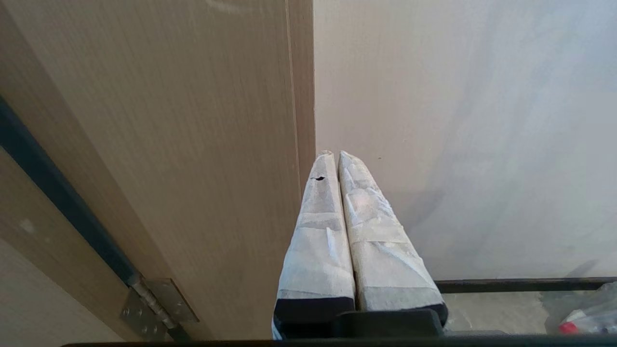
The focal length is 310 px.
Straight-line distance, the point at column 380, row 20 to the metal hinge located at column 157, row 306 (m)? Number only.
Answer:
0.489
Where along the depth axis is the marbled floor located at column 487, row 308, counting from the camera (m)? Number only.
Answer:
0.744
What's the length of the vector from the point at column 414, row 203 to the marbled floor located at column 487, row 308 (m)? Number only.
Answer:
0.399
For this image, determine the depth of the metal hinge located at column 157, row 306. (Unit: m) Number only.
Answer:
0.465
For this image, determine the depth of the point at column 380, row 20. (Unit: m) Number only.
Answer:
0.345
